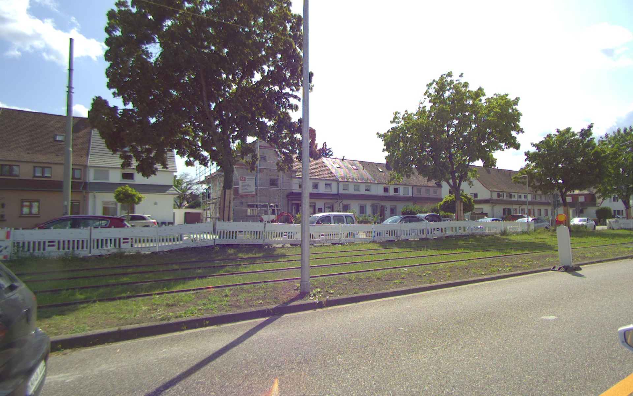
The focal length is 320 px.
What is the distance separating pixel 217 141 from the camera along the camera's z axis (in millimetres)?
14648

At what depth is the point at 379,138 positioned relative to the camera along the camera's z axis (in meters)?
23.0

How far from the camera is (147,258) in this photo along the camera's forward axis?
11211 mm

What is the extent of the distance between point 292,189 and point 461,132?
18270 millimetres

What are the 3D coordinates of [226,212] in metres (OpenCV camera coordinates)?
(-4.25, 0.54, 14.84)

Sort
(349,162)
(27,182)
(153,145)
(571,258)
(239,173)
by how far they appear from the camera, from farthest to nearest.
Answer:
(349,162), (239,173), (27,182), (153,145), (571,258)

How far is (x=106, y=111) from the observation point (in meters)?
12.2

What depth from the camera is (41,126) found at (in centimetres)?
2786

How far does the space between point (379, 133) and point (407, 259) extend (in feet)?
47.1

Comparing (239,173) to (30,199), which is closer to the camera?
(30,199)

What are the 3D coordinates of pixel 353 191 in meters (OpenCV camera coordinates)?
(4.30, -1.11, 40.75)

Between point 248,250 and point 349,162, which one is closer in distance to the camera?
point 248,250

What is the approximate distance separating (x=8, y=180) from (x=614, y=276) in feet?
113

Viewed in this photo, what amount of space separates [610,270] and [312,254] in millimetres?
8783

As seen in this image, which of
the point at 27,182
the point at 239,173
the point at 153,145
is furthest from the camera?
the point at 239,173

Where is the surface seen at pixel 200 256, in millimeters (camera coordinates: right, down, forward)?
(-4325, 1960, 11903)

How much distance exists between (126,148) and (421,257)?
13.2 m

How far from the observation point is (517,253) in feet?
41.6

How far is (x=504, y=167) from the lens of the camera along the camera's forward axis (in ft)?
216

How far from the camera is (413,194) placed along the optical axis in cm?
4614

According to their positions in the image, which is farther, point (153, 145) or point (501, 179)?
point (501, 179)

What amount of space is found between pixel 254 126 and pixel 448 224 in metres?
14.0

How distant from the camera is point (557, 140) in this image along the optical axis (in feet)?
98.2
